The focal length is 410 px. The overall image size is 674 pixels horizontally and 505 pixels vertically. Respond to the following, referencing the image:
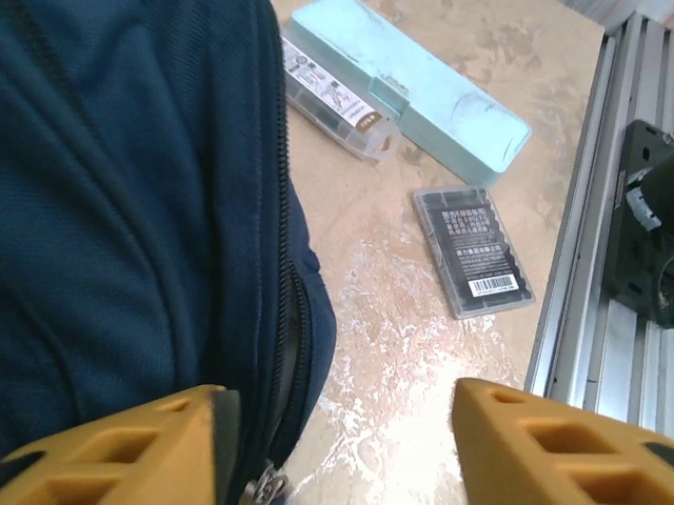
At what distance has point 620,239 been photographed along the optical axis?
0.302 m

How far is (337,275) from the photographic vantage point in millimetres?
244

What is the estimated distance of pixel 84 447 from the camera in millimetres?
67

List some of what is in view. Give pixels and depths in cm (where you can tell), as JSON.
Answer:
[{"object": "backpack", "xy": [126, 210]}, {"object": "rail", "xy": [582, 237], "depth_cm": 31.2}]

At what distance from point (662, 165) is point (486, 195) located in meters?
0.129

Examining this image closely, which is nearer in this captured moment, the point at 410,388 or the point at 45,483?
the point at 45,483

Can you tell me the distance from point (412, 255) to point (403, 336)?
0.176ft

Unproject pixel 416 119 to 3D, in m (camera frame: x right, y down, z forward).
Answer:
(0.058, -0.093, 0.289)

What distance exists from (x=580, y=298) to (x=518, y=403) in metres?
0.245

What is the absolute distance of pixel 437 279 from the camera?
0.260 meters

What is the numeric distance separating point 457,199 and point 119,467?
259 mm

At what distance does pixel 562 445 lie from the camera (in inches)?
2.88

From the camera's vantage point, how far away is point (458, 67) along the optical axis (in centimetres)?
36.1

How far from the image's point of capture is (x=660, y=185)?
0.288m

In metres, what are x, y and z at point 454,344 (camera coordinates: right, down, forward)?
(0.072, 0.055, 0.244)

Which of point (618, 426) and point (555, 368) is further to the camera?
point (555, 368)

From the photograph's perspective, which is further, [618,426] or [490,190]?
[490,190]

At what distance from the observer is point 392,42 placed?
31.0 cm
